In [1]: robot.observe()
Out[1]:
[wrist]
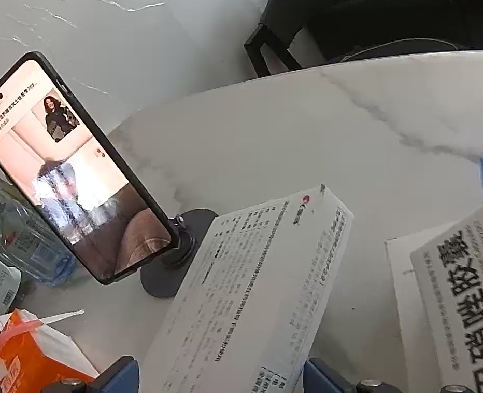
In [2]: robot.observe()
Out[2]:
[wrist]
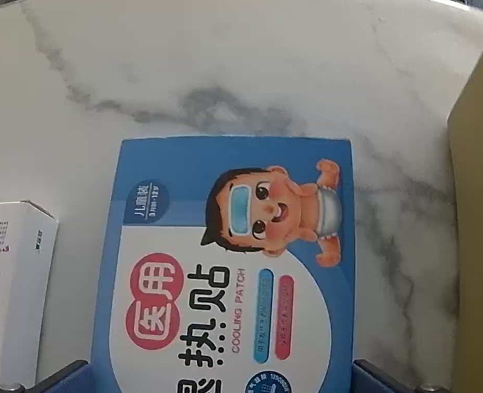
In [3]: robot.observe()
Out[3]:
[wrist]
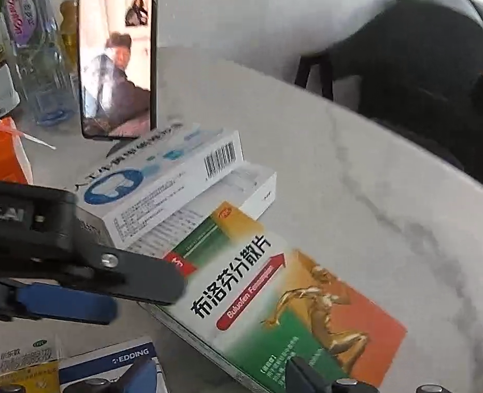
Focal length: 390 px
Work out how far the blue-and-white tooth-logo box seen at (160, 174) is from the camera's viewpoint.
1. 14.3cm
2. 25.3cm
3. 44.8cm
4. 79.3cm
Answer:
2. 25.3cm
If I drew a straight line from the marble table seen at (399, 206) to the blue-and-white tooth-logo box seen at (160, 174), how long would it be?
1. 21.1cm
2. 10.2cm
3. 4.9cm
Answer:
1. 21.1cm
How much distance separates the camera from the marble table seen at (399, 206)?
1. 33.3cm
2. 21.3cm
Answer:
1. 33.3cm
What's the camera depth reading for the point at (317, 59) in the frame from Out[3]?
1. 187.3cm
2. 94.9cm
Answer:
2. 94.9cm
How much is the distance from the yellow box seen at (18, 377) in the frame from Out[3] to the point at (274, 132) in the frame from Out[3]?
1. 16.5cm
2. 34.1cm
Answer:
2. 34.1cm
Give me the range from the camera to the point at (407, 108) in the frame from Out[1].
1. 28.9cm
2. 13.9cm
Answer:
1. 28.9cm
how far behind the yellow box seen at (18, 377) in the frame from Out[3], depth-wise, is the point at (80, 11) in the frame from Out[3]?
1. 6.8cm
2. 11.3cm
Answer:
2. 11.3cm
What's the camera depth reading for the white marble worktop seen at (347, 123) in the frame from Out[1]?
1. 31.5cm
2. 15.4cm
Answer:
1. 31.5cm
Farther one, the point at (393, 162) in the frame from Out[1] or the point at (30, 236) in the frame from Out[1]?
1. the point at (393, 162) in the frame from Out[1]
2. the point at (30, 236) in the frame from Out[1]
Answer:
2. the point at (30, 236) in the frame from Out[1]
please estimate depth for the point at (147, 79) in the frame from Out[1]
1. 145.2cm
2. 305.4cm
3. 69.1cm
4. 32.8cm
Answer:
3. 69.1cm
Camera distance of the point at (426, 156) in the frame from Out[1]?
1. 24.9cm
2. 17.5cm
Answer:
1. 24.9cm
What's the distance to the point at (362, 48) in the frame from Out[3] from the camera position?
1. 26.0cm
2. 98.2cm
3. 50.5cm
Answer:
2. 98.2cm
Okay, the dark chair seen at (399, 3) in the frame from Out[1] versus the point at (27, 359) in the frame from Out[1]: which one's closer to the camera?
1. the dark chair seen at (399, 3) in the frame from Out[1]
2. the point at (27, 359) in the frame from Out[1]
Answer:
2. the point at (27, 359) in the frame from Out[1]
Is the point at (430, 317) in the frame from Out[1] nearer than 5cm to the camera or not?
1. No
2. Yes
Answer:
1. No
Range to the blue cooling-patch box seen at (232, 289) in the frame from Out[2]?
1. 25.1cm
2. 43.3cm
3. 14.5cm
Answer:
3. 14.5cm
